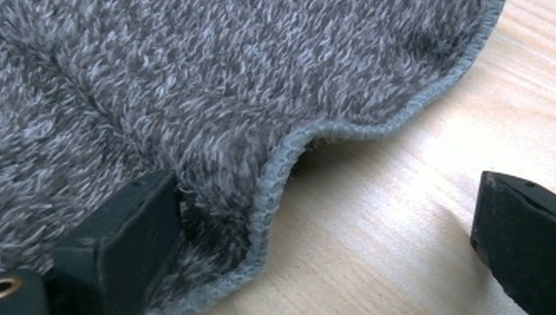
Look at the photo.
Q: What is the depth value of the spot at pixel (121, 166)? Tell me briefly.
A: Roughly 102mm from the viewpoint.
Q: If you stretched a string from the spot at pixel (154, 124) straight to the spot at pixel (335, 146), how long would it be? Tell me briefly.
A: About 54mm apart.
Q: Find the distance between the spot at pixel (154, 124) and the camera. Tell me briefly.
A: The depth is 98mm.
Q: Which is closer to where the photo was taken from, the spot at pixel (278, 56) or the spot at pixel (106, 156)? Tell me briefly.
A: The closer one is the spot at pixel (106, 156).
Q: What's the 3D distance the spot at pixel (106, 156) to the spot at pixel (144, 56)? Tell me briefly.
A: About 35mm apart.
